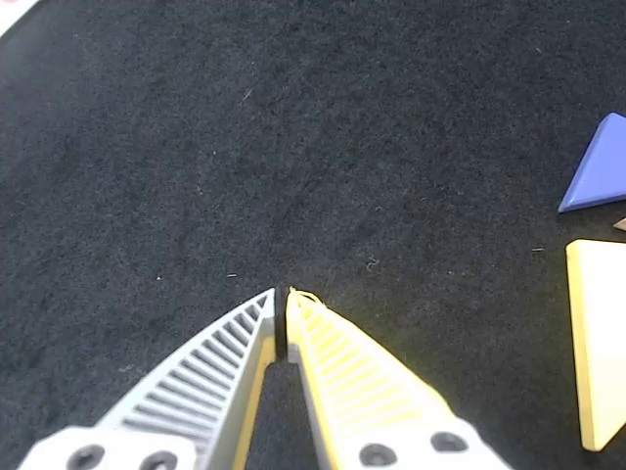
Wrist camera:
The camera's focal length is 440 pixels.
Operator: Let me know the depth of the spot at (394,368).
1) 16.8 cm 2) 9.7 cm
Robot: 2) 9.7 cm
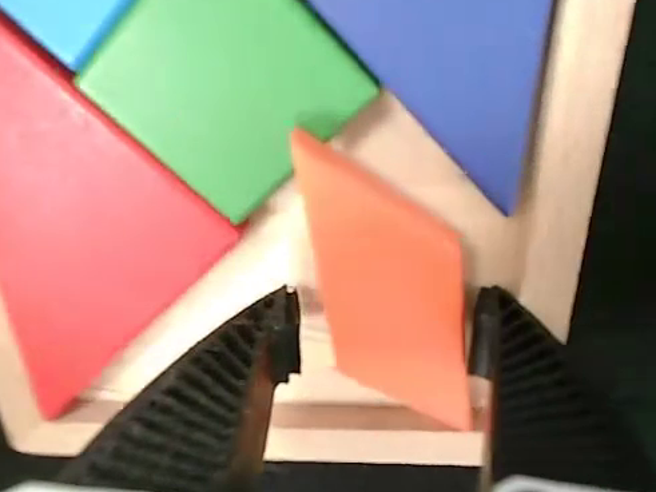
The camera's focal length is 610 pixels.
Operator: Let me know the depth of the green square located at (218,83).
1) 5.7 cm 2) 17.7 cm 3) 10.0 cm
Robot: 3) 10.0 cm
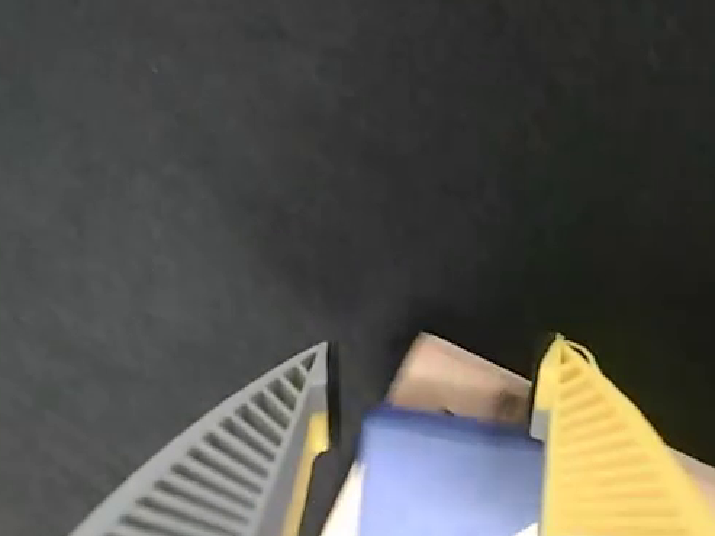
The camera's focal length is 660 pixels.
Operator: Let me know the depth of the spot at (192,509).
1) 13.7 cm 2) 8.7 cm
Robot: 2) 8.7 cm
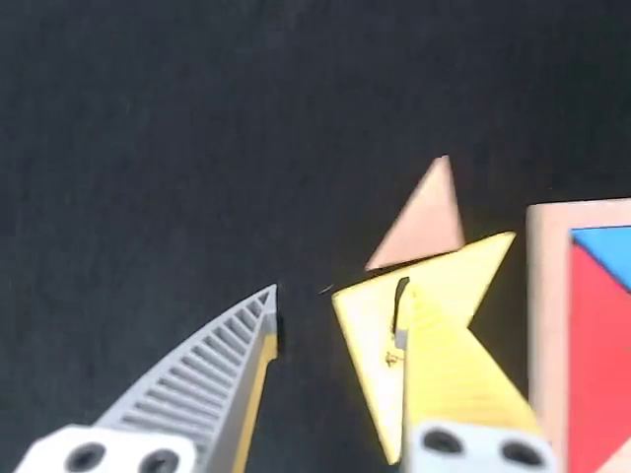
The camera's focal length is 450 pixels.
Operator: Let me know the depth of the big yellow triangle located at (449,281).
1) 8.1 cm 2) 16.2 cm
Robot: 2) 16.2 cm
